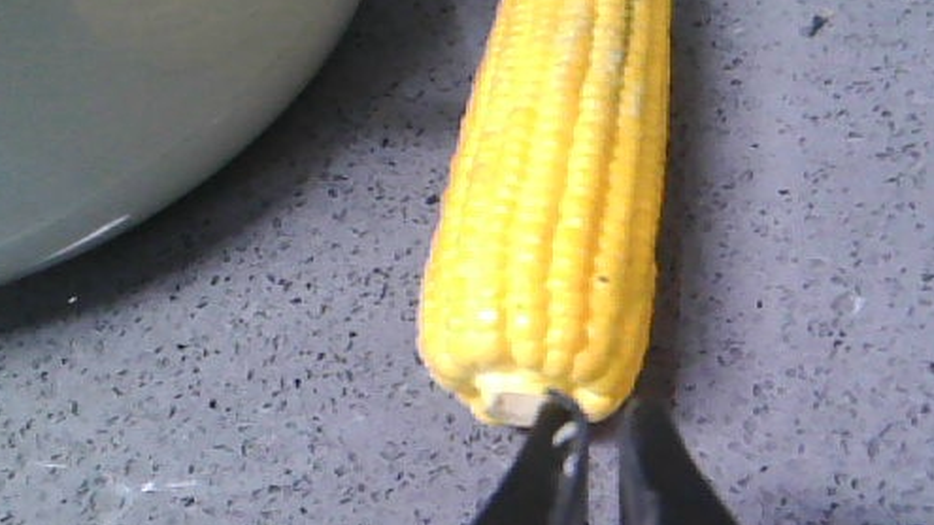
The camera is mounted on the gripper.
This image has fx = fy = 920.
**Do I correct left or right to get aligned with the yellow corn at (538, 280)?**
Pretty sure it's left.

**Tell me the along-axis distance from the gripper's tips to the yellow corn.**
About 6.4 cm, forward only.

